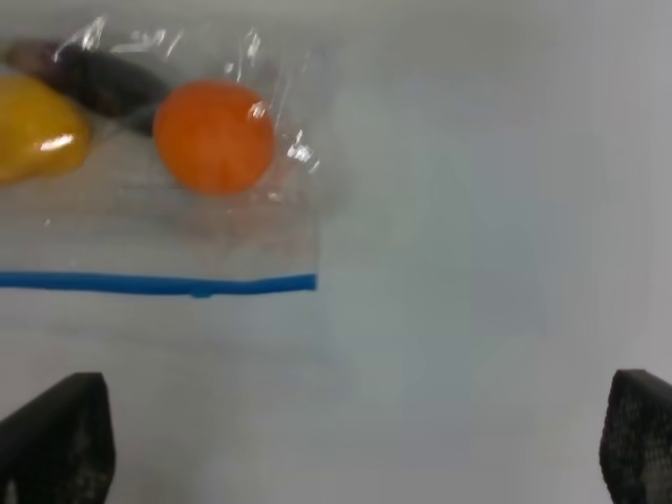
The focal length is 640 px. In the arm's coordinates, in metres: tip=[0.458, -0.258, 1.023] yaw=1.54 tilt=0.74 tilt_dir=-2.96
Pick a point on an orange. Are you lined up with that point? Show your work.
Orange: pixel (213, 138)
Going straight down, the gripper lands at: (415, 450)
Gap right in the picture ~ -0.117 m
Gap up in the picture ~ 0.188 m
Picture right, in the arm's axes = (cos(yaw), sin(yaw)) = (cos(1.54), sin(1.54)) = (0.031, 1.000)
Picture up, in the arm's axes = (-sin(yaw), cos(yaw)) = (-1.000, 0.031)
Move = gap right * picture right + gap up * picture up = -0.117 * (0.031, 1.000) + 0.188 * (-1.000, 0.031) = (-0.192, -0.111) m
New position = tip + move = (0.458, -0.258) + (-0.192, -0.111) = (0.266, -0.369) m
Length of the move = sqrt((-0.192)**2 + (-0.111)**2) = 0.222 m
Lined up (within 0.02 m)? 0.222 >= 0.02, so no
